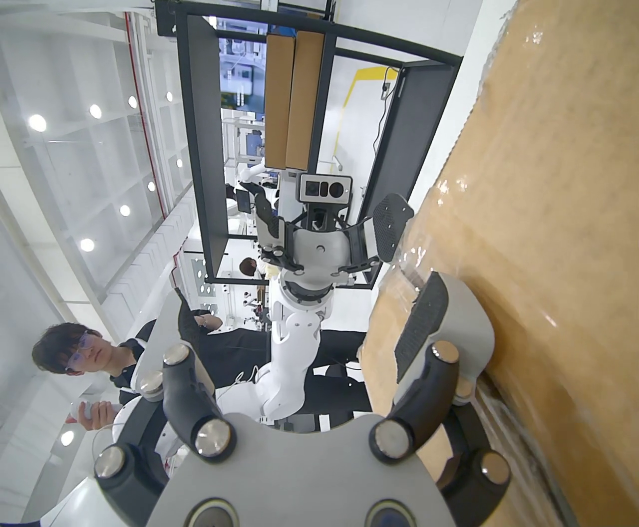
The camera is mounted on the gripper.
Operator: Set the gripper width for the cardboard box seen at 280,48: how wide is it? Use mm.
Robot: 64
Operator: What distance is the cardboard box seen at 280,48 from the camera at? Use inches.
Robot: 20.6
